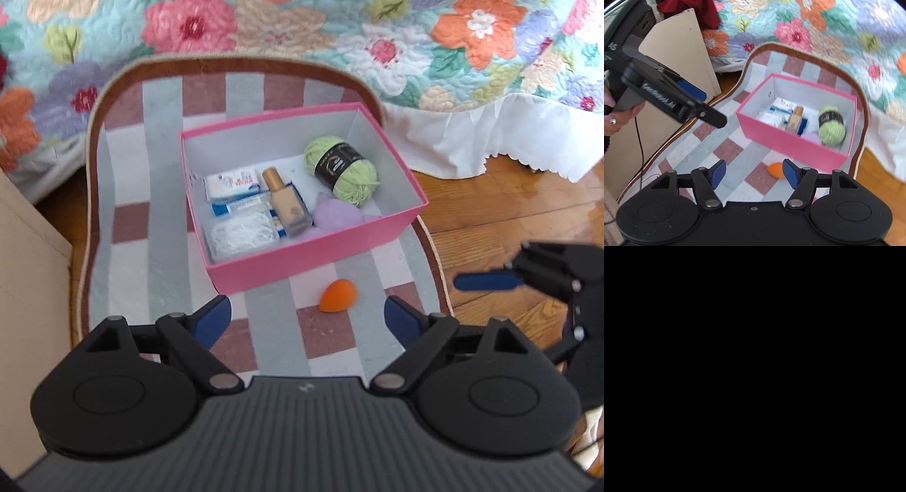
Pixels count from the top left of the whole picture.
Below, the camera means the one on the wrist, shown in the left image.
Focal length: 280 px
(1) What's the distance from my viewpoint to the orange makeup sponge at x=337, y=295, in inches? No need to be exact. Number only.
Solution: 14
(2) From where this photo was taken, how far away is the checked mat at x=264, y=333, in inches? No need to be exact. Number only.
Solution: 14
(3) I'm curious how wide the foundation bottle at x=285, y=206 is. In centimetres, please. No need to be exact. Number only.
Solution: 4
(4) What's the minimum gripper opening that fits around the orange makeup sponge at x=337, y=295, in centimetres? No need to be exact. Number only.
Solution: 6
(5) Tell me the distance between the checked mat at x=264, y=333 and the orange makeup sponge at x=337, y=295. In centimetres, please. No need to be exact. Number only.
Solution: 11
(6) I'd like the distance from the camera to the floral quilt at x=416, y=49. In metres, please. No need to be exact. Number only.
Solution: 0.34
